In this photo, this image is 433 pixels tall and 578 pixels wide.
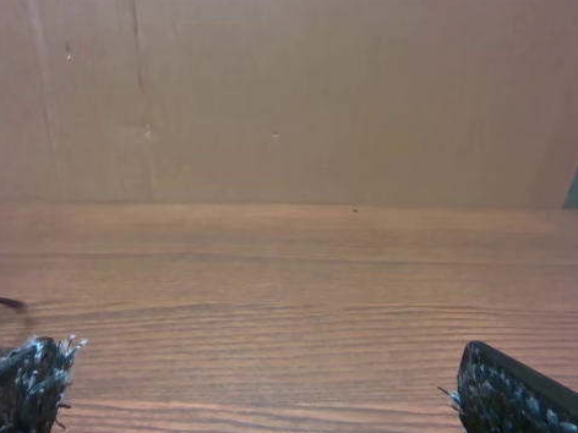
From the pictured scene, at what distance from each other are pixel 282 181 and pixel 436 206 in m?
0.252

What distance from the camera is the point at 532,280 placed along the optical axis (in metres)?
0.466

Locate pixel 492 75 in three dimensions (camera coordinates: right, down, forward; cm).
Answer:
(28.9, -20.1, 57.7)

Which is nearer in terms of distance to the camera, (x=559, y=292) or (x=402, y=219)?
(x=559, y=292)

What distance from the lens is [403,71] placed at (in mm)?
570

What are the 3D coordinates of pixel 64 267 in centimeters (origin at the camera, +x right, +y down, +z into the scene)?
(-26.6, 6.0, 45.4)

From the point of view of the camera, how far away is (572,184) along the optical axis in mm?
653

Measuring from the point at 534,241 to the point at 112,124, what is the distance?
0.623 m

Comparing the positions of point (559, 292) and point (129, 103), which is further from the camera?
point (129, 103)

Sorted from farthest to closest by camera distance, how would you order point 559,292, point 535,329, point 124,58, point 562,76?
1. point 562,76
2. point 124,58
3. point 559,292
4. point 535,329

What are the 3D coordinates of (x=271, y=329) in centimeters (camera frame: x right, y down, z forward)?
(-1.7, 10.6, 37.4)

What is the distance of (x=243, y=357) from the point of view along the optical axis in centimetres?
34.1

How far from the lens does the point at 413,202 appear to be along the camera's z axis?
25.85 inches

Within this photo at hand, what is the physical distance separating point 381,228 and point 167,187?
33.7cm

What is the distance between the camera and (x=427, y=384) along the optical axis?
1.067 ft

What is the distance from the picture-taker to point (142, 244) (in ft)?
1.678

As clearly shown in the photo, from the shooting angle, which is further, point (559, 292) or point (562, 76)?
point (562, 76)

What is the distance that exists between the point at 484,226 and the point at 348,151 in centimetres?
22.6

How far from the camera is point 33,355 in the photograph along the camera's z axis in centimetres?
7.9

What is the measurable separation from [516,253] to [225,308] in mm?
378

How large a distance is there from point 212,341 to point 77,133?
0.415 metres

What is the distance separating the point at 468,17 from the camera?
0.543 meters

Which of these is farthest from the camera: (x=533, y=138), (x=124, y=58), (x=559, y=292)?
(x=533, y=138)
